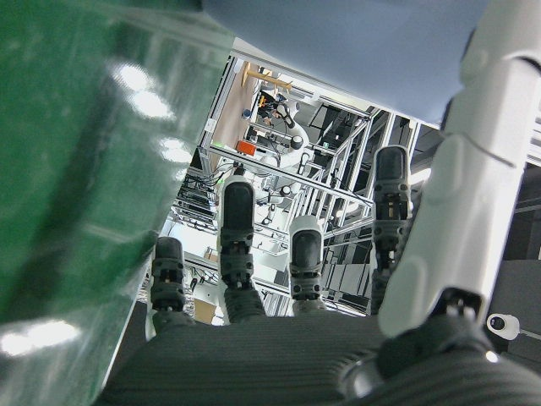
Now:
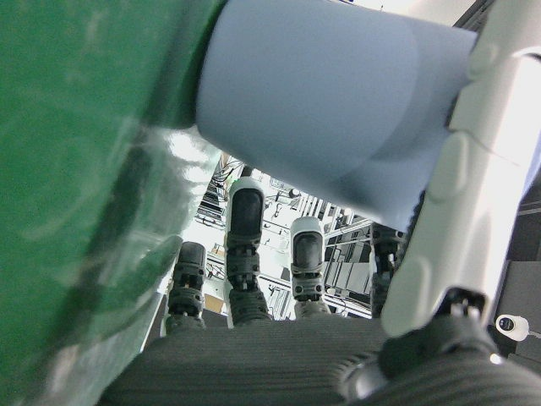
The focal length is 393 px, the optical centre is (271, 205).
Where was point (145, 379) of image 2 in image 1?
on the gripper
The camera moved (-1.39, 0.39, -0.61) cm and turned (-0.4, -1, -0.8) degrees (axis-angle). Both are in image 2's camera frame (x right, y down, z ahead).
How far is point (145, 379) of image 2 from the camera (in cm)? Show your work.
Match in image 1: it moves with the camera, so can't triangulate
Depth: about 10.3 cm
